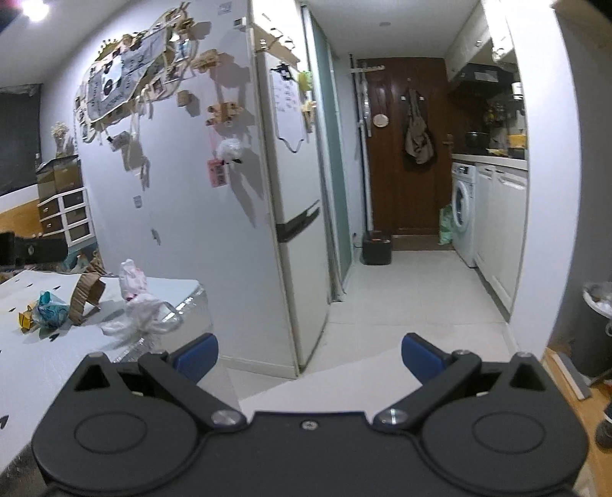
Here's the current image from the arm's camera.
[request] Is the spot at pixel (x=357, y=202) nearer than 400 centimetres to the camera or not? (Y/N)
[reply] Y
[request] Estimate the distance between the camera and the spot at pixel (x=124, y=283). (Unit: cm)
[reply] 37.7 centimetres
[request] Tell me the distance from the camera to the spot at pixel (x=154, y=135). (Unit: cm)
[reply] 97.6 centimetres
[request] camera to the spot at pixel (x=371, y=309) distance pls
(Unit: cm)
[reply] 176.2 centimetres
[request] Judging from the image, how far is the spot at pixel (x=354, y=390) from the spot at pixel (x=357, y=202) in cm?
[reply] 193.6 centimetres
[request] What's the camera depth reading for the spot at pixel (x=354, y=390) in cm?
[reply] 115.1 centimetres
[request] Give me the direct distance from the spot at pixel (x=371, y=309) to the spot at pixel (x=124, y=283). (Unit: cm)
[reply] 155.6 centimetres
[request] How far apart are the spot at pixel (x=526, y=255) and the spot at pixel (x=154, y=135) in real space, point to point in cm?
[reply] 174.4 centimetres
